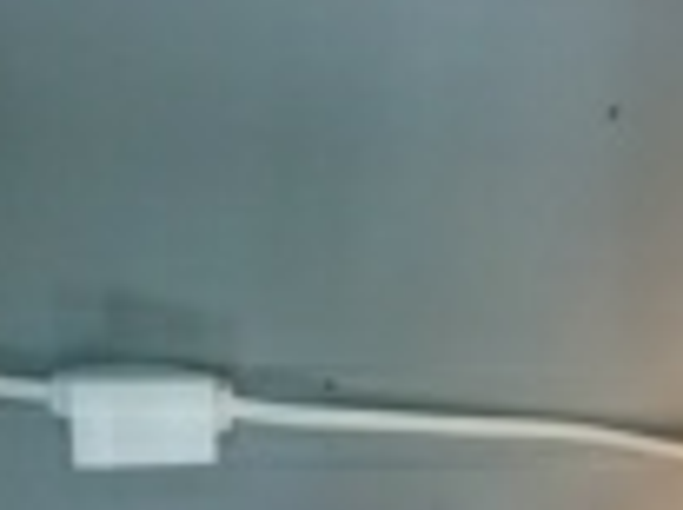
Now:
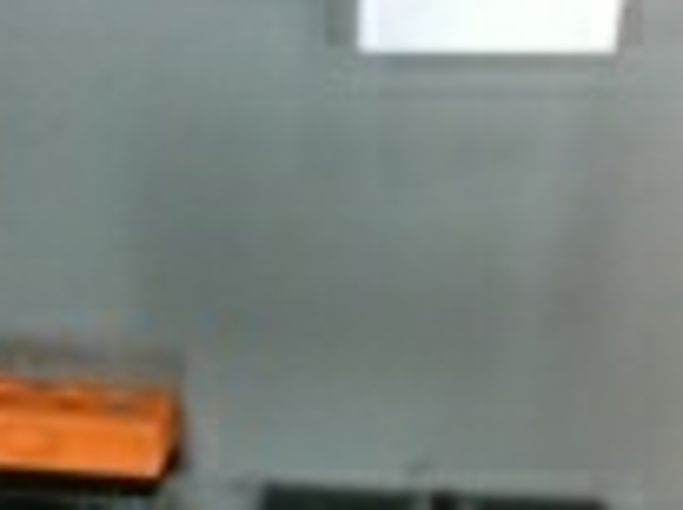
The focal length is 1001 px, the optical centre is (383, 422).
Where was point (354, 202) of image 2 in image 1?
[94, 509]
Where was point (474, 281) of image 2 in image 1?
out of view
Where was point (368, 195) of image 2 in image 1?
[101, 506]
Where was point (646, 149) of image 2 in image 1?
[257, 487]
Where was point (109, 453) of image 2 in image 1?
out of view
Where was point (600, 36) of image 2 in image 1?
[203, 456]
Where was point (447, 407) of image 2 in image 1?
out of view
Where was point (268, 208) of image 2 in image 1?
out of view
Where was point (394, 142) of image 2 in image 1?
[115, 480]
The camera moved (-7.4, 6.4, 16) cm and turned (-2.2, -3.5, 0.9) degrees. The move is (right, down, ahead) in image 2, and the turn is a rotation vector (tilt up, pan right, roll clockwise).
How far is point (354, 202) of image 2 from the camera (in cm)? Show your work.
In image 1: (94, 509)
Lens distortion: small
Without the rotation = (94, 509) rotated by (2.2, 3.5, -0.9) degrees = (161, 473)
Disparity in y = 473 − 202 = 271 px
Pixels from centre = 473 − 422 = 51 px
Depth = (focal length × move down − pixels from centre × move ahead) ÷ disparity = (1001 × 6.4 − 51 × 16) ÷ 271 = (6406.4 − 816) ÷ 271 = 5590.4 ÷ 271 = 20.6 cm
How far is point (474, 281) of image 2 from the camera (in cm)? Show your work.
In image 1: out of view, so can't triangulate
Depth by eye ≈ 21.2 cm
